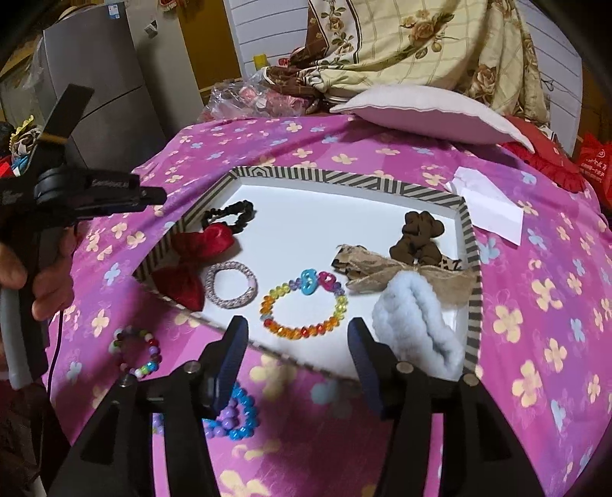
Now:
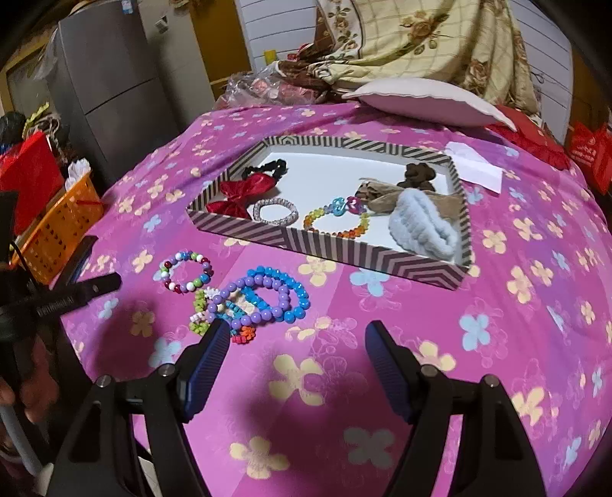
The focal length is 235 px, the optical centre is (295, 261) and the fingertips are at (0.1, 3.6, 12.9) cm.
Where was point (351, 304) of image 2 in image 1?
[307, 430]
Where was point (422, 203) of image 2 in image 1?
[419, 299]
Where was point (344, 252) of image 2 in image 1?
[306, 361]
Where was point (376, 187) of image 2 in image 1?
[361, 261]
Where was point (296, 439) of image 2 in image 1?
out of view
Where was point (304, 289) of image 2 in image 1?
[254, 404]
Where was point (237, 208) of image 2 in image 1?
[187, 277]
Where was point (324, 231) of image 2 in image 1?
[285, 326]
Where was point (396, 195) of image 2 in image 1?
[386, 277]
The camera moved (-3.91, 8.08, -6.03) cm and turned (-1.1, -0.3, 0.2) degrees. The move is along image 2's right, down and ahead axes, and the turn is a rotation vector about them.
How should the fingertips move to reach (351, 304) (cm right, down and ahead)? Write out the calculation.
In image 1: (307, 430)
Lens distortion: too large to triangulate
Estimated depth ≈ 20.3 cm
Right of the camera ≈ 5.0 cm
Down from the camera ≈ 3.9 cm
From the fingertips = (right, down, depth) - fingertips = (5.0, 3.9, 20.3) - (0.1, 3.6, 12.9) = (4.9, 0.3, 7.4) cm
Between the fingers? no
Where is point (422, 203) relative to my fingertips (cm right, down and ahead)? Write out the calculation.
In image 1: (419, 299)
Lens distortion: too large to triangulate
Estimated depth ≈ 20.3 cm
Right of the camera ≈ 12.6 cm
Down from the camera ≈ -5.8 cm
From the fingertips = (right, down, depth) - fingertips = (12.6, -5.8, 20.3) - (0.1, 3.6, 12.9) = (12.5, -9.4, 7.4) cm
Between the fingers? no
